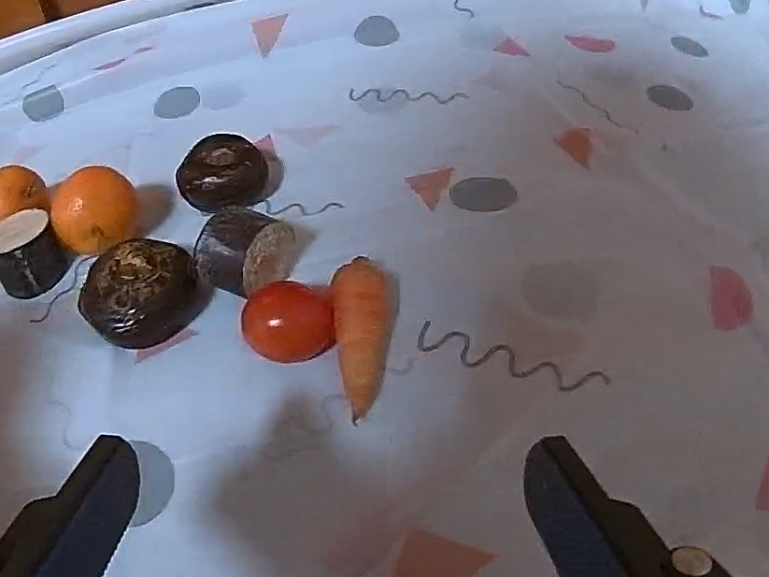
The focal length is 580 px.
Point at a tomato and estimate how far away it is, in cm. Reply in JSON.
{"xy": [287, 318], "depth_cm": 19.1}
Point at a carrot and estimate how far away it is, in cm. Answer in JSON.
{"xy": [360, 288], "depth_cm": 19.8}
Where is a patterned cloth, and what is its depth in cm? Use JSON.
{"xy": [656, 233], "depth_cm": 22.1}
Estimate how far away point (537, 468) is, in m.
0.103
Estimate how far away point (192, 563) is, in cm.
14.9
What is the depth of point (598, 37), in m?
0.358
